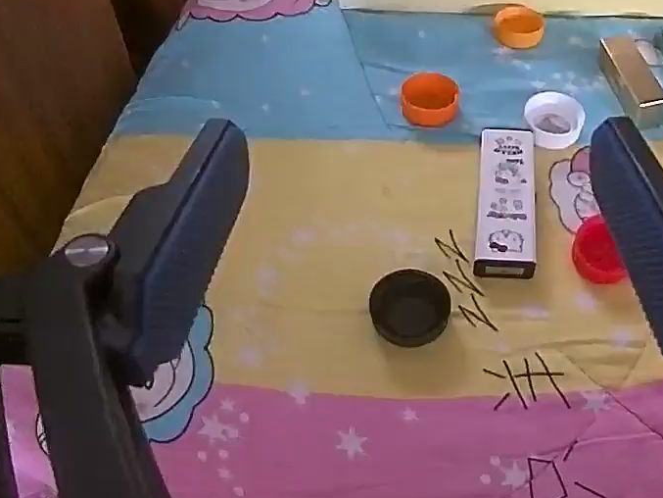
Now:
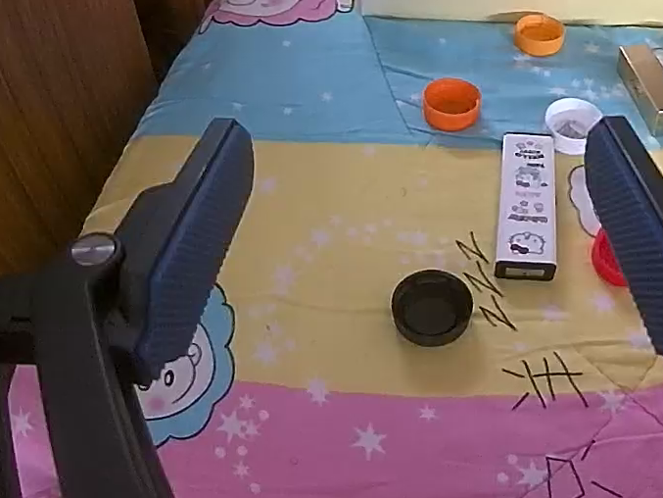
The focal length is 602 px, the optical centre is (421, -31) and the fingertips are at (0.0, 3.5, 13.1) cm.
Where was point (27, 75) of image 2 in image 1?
[6, 77]
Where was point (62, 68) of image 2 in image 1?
[40, 68]
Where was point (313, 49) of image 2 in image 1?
[292, 44]
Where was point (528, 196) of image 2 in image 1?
[507, 193]
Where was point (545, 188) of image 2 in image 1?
[525, 185]
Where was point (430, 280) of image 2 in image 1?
[408, 280]
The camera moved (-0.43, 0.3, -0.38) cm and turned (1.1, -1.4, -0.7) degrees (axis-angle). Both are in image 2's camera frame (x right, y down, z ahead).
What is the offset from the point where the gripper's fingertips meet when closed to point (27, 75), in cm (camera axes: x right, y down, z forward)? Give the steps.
Same point in image 1: (6, 77)
Lens distortion: too large to triangulate
Depth by eye: about 23.3 cm
Right of the camera: about -18.3 cm
Down from the camera: about 4.9 cm
From the fingertips = (right, down, depth) - fingertips = (-18.3, 4.9, 23.3) - (0.0, 3.5, 13.1) = (-18.3, 1.4, 10.2) cm
Between the fingers? no
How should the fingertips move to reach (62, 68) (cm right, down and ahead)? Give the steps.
Same point in image 1: (40, 68)
Lens distortion: too large to triangulate
Depth by eye: about 26.3 cm
Right of the camera: about -18.2 cm
Down from the camera: about 5.0 cm
From the fingertips = (right, down, depth) - fingertips = (-18.2, 5.0, 26.3) - (0.0, 3.5, 13.1) = (-18.2, 1.5, 13.2) cm
Between the fingers? no
